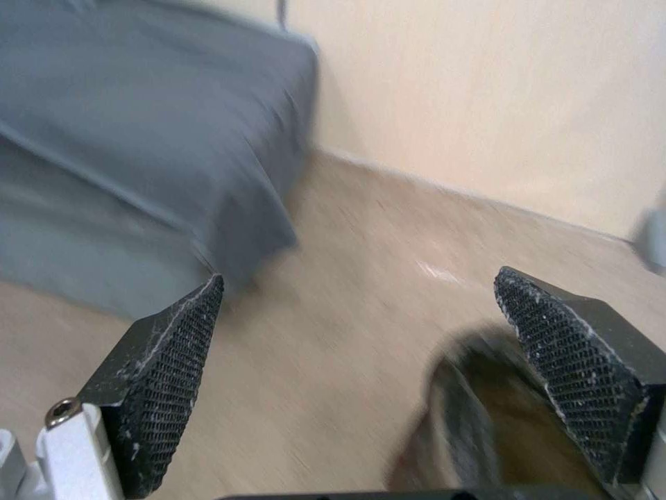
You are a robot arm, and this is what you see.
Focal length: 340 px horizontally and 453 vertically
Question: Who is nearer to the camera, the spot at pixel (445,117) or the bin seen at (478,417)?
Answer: The bin seen at (478,417).

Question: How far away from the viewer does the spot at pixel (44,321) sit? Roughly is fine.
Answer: Approx. 24 inches.

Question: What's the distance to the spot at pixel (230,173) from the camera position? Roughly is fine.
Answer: Approx. 19 inches.

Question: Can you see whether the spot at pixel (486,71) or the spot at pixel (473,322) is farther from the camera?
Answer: The spot at pixel (486,71).

